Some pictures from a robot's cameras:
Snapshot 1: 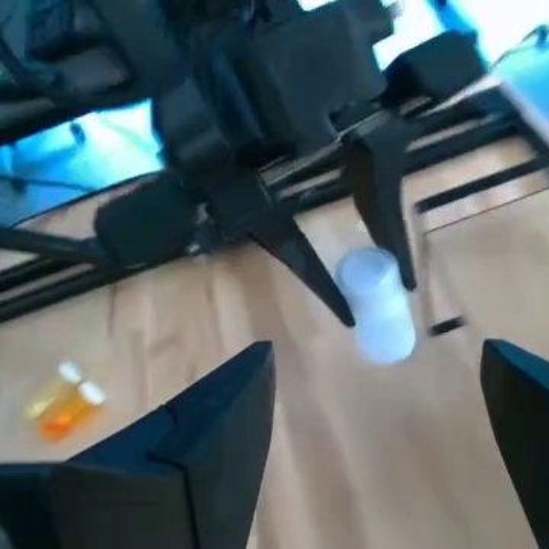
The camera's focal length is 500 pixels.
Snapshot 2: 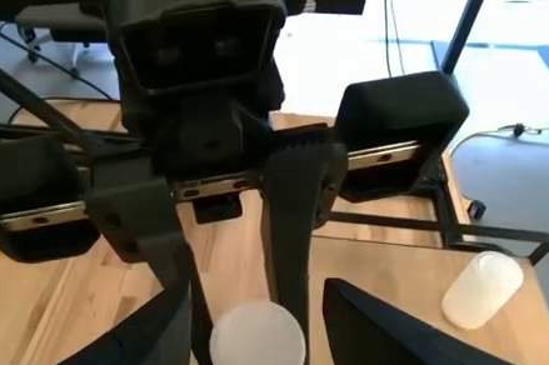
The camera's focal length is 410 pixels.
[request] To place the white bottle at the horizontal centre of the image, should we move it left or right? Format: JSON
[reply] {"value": "left"}
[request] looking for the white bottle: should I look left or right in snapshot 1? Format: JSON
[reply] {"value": "right"}
